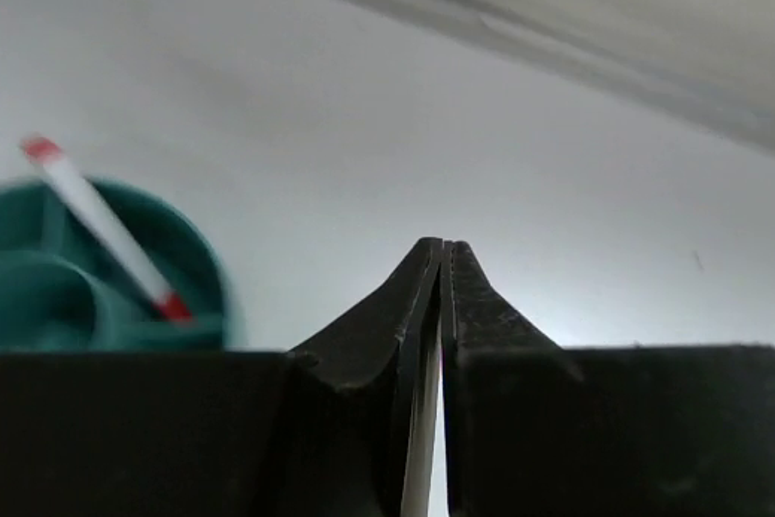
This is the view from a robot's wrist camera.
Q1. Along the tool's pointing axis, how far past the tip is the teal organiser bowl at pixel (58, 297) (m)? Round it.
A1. 0.04 m

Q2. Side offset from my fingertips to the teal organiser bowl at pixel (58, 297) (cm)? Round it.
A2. left: 17 cm

